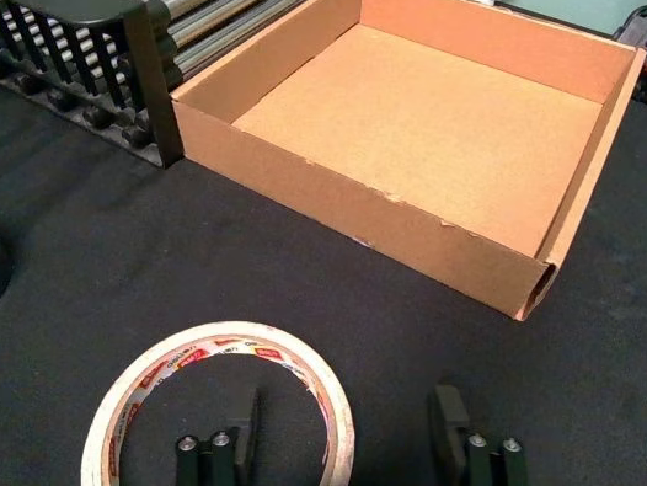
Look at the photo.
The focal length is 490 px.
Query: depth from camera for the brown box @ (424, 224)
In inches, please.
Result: 8.0 in.
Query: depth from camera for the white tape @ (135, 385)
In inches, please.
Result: 7.0 in.
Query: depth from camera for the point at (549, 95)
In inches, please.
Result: 12.7 in.
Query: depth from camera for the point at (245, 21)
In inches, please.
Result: 11.2 in.
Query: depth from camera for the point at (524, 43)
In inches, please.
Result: 12.7 in.
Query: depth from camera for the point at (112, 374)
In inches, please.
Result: 7.5 in.
